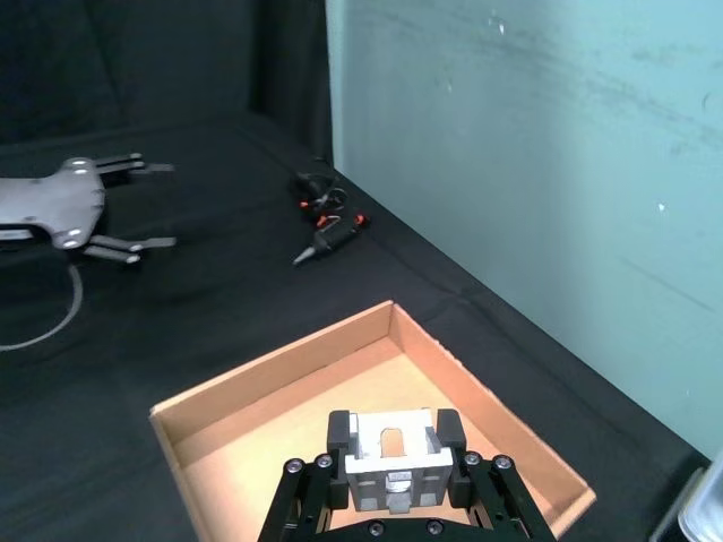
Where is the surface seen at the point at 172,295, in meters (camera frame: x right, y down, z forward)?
(-0.181, 0.024, 0.426)

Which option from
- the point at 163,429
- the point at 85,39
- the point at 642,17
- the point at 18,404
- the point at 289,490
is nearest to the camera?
the point at 289,490

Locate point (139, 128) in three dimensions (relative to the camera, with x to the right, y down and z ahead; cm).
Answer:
(-36.1, -23.3, 72.1)

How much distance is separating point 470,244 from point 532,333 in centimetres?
47.4

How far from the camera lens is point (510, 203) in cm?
75.5

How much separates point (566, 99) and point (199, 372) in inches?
23.03

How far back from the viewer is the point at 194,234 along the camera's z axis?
19.88 inches

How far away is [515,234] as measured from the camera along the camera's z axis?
0.77m

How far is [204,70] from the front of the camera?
32.03 inches

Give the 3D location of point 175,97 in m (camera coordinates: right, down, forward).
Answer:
(-0.341, -0.319, 0.815)

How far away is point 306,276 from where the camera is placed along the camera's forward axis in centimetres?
46.3

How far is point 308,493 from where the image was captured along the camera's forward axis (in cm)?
12.6

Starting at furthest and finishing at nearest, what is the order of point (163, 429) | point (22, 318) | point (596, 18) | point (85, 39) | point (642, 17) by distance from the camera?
point (85, 39)
point (596, 18)
point (642, 17)
point (22, 318)
point (163, 429)

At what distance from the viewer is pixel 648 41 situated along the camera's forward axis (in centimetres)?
51.2

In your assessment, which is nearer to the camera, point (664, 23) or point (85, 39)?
point (664, 23)

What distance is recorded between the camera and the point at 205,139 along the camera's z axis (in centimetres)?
70.2

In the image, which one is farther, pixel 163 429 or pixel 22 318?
pixel 22 318

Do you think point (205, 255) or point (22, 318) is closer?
point (22, 318)

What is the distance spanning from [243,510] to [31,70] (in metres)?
0.75

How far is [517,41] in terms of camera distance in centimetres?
65.1

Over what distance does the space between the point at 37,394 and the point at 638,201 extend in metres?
0.68

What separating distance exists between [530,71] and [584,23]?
9.6 centimetres

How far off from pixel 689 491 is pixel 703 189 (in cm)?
37.6
